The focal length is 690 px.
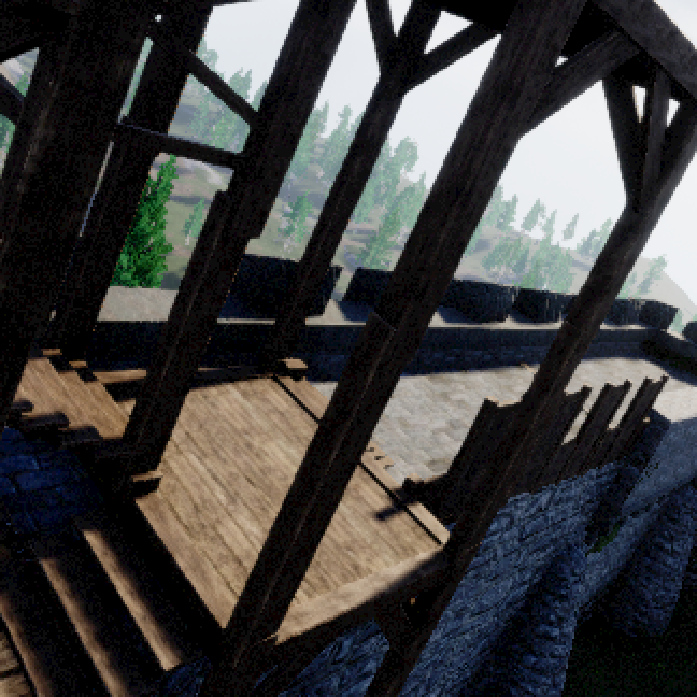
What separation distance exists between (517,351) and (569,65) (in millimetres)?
13068

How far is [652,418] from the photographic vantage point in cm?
1505

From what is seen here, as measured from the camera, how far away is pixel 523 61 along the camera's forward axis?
394 cm

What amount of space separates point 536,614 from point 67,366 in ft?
41.1

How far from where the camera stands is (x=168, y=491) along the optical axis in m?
7.36

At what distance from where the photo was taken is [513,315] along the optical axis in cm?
1726

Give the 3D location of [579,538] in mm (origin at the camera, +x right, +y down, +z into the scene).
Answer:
(5652, 4540, 16533)

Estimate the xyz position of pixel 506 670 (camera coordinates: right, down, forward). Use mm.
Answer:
(3776, 7354, 16453)

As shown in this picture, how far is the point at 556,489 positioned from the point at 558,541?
268 centimetres

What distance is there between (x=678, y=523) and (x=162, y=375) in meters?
20.3

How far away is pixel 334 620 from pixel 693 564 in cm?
2150

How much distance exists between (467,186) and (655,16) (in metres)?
2.08

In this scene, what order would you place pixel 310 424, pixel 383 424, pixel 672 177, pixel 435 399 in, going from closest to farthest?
pixel 672 177, pixel 310 424, pixel 383 424, pixel 435 399

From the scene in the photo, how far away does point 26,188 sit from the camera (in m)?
3.10

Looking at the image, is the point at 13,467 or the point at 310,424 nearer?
the point at 13,467

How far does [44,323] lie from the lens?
139 inches

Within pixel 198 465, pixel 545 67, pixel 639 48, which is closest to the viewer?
pixel 545 67

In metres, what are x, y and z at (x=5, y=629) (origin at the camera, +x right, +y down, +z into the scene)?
(-2.64, 2.17, 6.22)

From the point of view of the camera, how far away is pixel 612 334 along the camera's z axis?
69.0ft

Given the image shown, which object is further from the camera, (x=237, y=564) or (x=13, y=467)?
(x=13, y=467)

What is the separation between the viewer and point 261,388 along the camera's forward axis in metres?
9.86

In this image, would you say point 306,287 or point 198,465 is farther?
point 306,287

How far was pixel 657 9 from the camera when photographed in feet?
15.0
